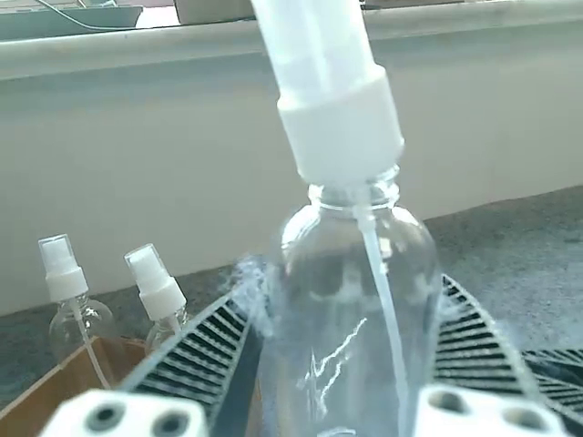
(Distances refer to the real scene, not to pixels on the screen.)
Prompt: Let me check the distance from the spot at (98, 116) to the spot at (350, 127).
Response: Approximately 15.7 inches

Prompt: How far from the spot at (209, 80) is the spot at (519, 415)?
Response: Approximately 16.4 inches

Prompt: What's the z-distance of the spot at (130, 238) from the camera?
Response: Approximately 18.3 inches

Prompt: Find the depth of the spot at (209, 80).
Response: Approximately 16.8 inches

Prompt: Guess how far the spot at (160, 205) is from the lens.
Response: Approximately 18.1 inches

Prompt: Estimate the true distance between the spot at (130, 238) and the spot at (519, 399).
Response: Approximately 17.7 inches

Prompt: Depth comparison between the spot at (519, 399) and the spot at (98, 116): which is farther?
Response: The spot at (98, 116)

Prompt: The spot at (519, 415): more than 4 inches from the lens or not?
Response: No

